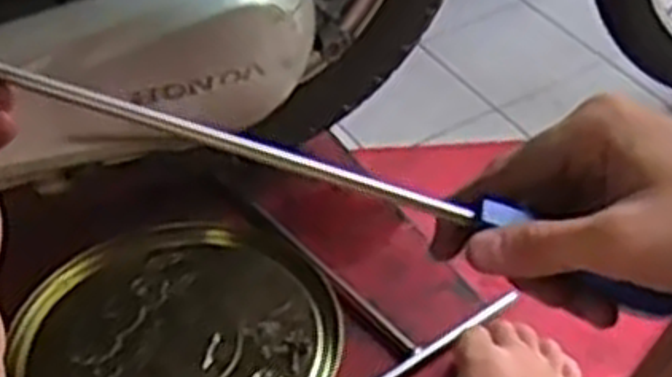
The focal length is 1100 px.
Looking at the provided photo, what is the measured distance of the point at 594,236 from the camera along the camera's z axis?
0.375 meters

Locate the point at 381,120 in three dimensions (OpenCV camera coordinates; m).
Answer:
(0.065, -0.098, 1.587)

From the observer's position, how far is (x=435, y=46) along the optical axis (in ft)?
5.532

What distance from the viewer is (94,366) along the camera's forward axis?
85.2 cm

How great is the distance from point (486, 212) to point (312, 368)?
1.467 ft

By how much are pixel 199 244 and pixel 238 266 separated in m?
0.043

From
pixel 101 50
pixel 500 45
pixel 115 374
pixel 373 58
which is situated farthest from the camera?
pixel 500 45

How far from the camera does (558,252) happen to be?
0.383 metres

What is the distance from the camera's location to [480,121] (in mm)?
1558

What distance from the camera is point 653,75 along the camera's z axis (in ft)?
4.863

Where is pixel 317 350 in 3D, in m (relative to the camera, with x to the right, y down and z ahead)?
(-0.014, 0.126, 0.843)

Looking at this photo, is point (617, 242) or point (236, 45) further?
point (236, 45)

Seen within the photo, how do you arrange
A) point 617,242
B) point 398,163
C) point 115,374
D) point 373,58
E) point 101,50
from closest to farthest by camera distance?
point 617,242 < point 101,50 < point 115,374 < point 373,58 < point 398,163

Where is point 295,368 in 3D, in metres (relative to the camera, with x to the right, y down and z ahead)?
(-0.031, 0.138, 0.832)

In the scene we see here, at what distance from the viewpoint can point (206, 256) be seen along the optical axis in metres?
0.929

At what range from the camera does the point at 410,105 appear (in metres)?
1.592

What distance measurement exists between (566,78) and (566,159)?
1240mm

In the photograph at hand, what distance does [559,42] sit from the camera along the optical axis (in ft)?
5.536

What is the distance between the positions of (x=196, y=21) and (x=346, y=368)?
297mm

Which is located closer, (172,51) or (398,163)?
(172,51)

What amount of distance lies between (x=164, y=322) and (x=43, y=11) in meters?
0.324

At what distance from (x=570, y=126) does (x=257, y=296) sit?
0.526 m

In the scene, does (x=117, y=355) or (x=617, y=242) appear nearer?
(x=617, y=242)
